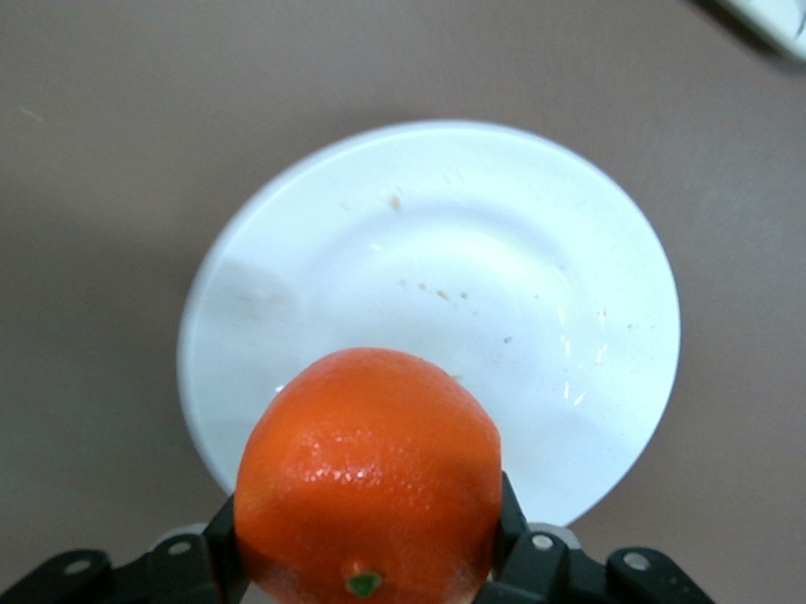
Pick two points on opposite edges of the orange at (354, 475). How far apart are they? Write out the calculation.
Actual span ~ 7.1 cm
Edges: (238, 475), (500, 475)
Span in the image = 500 - 238 = 262 px
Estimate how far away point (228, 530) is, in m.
0.122
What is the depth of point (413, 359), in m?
0.148
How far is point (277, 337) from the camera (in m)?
0.219
